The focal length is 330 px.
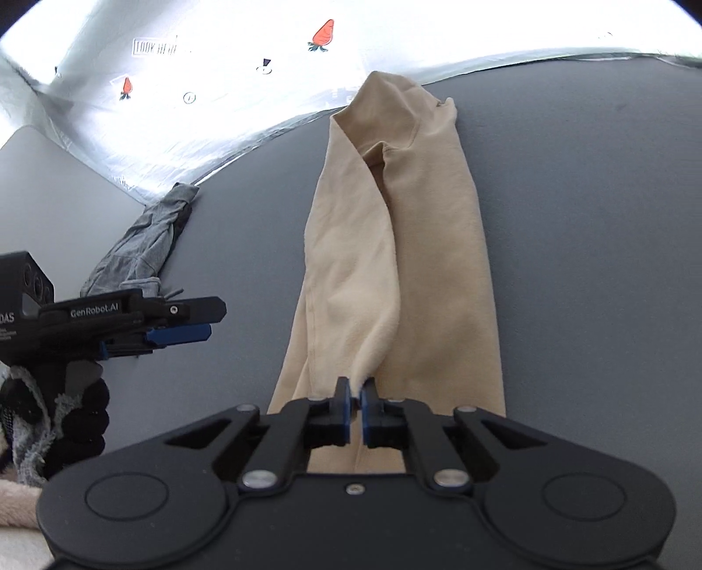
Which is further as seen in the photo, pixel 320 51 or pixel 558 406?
pixel 320 51

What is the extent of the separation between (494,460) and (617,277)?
0.23m

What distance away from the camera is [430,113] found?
1.128 feet

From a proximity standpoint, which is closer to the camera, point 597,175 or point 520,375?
point 520,375

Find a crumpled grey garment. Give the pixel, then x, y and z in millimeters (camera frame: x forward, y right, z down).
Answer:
(141, 245), at (559, -446, -120)

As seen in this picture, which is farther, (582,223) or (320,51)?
(320,51)

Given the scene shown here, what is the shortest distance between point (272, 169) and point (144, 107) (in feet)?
1.32

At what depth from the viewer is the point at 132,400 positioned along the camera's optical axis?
0.41m

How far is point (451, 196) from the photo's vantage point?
271 millimetres

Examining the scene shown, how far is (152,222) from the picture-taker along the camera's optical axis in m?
0.60

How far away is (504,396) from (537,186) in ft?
0.68

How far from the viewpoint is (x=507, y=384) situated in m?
0.21

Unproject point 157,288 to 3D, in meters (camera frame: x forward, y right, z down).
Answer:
(0.499, -0.353, -0.027)

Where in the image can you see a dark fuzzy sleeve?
[29, 446]

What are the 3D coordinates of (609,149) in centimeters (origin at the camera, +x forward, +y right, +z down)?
(25.1, 27.6, -17.0)

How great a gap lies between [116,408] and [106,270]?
308 millimetres

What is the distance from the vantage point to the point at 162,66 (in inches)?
17.20

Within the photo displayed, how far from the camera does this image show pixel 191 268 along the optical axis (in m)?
0.50

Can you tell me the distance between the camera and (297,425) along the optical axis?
0.08 m
